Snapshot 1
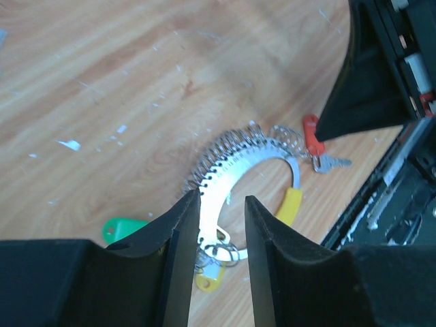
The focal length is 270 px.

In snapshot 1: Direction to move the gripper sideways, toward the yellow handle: right.
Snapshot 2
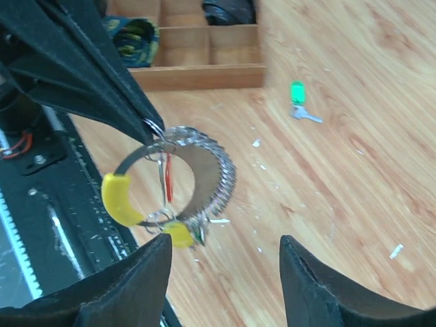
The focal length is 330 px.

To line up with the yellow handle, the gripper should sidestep left.
